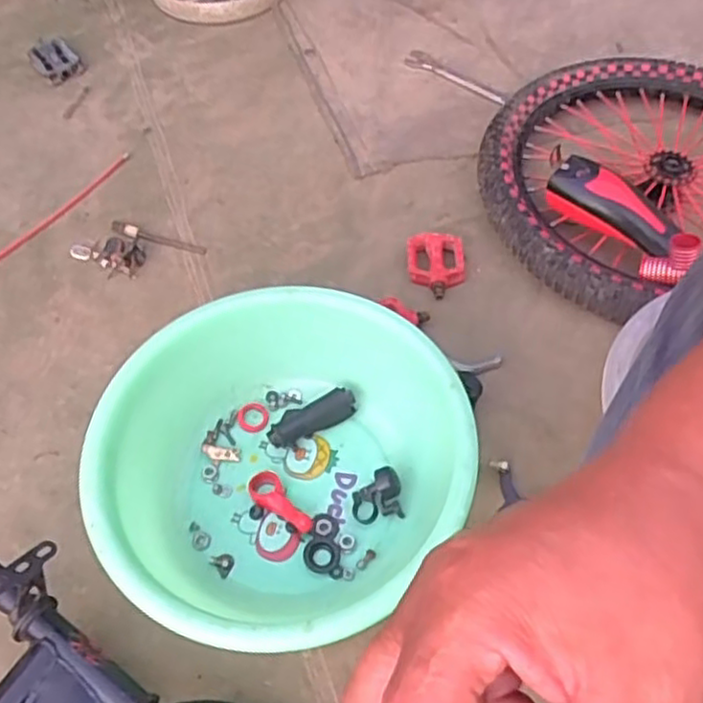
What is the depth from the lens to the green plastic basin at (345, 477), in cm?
69.8
